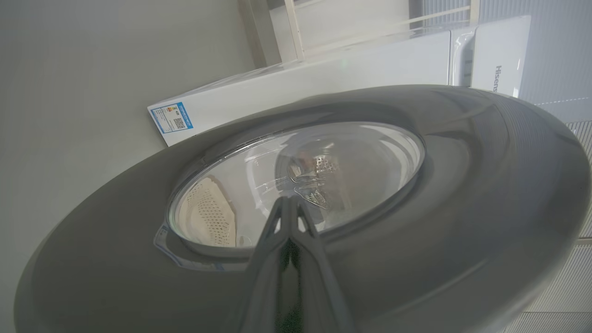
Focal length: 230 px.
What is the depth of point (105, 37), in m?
0.483
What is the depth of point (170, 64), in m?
0.639
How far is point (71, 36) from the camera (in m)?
0.423
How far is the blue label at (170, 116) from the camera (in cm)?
59.1
